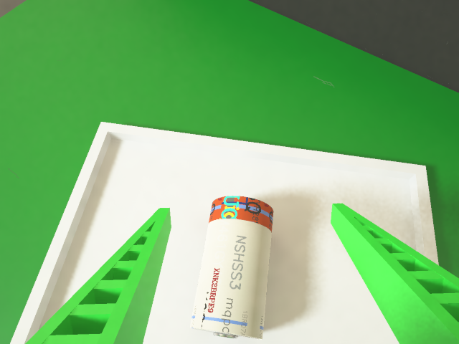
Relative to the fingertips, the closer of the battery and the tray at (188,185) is the battery.
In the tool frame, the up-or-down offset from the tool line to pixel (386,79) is 40 mm up.
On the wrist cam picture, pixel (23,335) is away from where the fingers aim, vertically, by 68 mm down.
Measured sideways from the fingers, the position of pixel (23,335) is 105 mm left.
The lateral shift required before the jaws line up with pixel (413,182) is 104 mm right.
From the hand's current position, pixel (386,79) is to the right.
